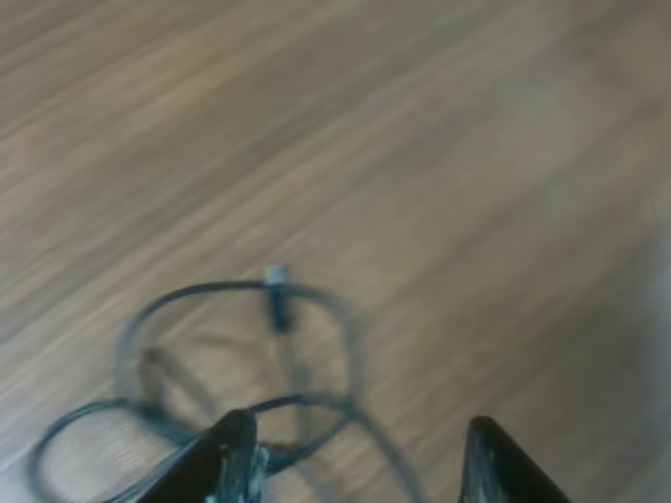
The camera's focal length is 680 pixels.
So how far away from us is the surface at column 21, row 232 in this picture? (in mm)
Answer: Roughly 333 millimeters.
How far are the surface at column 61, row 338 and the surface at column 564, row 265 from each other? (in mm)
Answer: Around 249 millimeters, point to point.
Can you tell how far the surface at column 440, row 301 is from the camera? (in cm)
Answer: 33.5 centimeters, roughly.
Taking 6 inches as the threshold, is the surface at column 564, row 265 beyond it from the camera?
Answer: Yes
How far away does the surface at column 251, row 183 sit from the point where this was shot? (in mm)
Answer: It's 348 millimeters away.
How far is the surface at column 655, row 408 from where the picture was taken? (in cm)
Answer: That's 32.4 centimeters.
